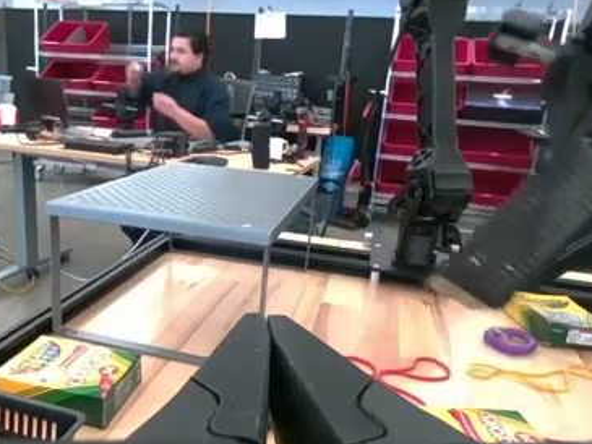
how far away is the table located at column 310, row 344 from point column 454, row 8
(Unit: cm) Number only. 73.3
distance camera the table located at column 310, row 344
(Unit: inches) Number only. 3.5
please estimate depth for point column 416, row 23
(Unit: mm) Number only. 735
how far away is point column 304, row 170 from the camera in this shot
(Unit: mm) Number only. 2157
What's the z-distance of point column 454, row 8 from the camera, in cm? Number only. 72.9
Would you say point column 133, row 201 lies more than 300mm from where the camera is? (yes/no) yes
